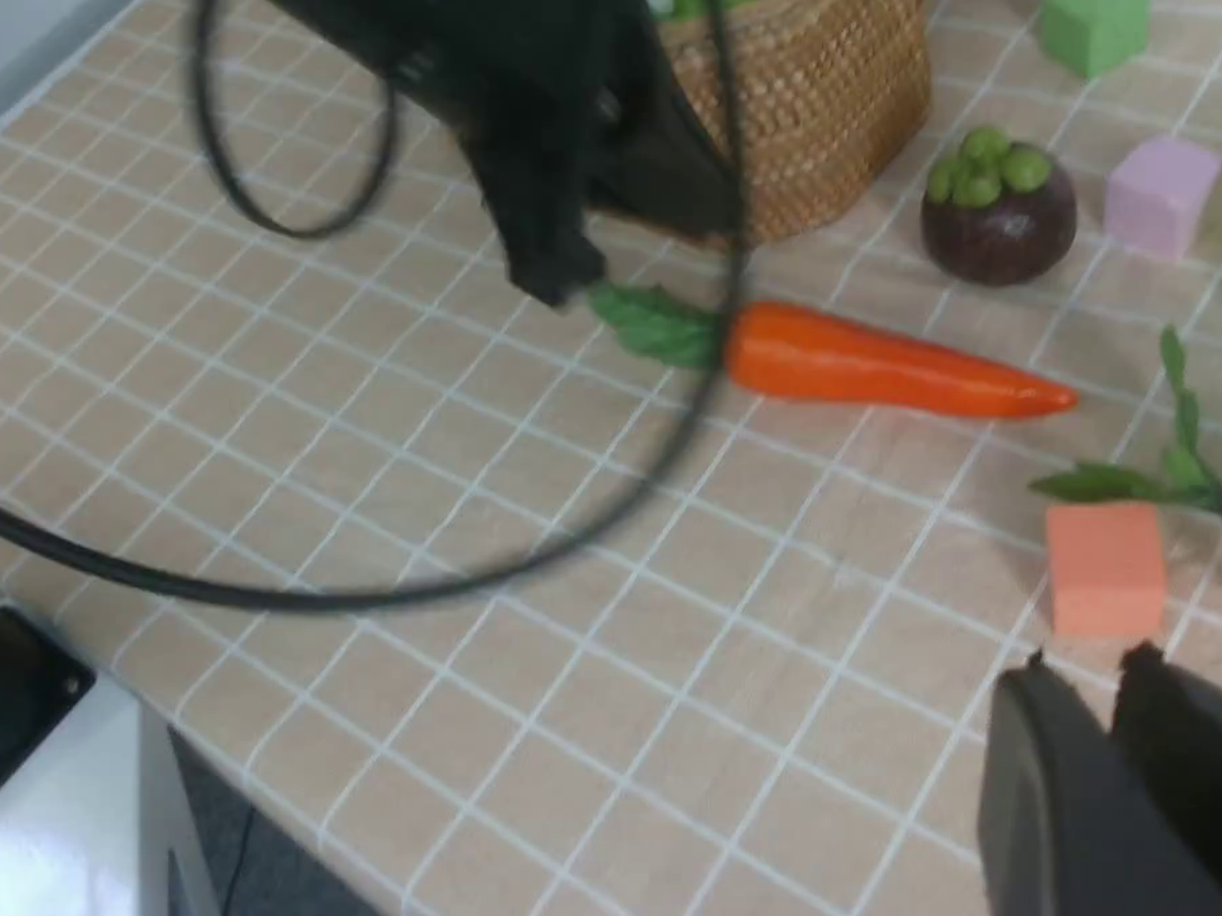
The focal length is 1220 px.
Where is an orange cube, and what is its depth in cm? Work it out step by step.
Location: (1102, 538)
Edge pixels: (1104, 505), (1109, 636)
Size in the image = sqrt((1109 - 1104)^2 + (636 - 505)^2) = 131 px
Physical size: about 4.8 cm
Depth = focal length * physical size / size in the image = 1220 * 4.8 / 131 = 44.7 cm
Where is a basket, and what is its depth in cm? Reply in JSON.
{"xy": [833, 69], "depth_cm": 53.1}
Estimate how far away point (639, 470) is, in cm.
54.7
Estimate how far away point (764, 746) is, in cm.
45.6
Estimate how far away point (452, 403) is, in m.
0.60
